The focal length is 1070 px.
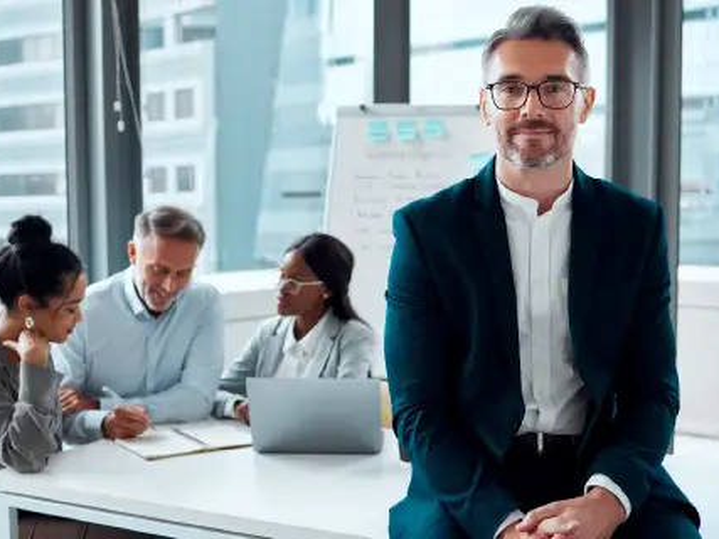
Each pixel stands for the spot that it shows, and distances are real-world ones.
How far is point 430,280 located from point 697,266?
13.5 feet

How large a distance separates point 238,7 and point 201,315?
221 centimetres

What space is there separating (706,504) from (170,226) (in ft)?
5.13

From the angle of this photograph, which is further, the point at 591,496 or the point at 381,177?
the point at 381,177

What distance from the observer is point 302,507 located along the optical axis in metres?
1.95

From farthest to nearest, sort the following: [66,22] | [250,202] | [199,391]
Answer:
[250,202]
[66,22]
[199,391]

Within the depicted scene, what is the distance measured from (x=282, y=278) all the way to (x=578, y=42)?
4.65 feet

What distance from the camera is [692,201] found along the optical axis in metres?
5.48

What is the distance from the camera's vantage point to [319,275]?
295cm

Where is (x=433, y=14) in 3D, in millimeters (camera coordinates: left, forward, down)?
(-360, 5250, -1244)

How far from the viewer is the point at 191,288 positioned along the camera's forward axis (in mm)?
3030

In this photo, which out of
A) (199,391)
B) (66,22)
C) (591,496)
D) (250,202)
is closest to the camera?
(591,496)

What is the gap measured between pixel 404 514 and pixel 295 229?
333cm

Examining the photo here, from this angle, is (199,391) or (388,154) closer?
(199,391)

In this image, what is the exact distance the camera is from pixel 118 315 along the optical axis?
114 inches

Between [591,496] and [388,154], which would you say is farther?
[388,154]

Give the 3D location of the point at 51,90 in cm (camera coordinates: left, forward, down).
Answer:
(120, 413, -70)

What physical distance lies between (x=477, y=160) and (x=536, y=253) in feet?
7.97

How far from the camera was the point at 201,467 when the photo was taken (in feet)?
7.31

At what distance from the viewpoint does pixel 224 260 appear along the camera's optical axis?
4.89m

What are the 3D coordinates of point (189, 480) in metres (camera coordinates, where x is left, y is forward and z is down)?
(0.34, 2.13, 0.42)

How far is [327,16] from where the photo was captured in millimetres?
4990

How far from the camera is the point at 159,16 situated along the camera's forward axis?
4.36 m
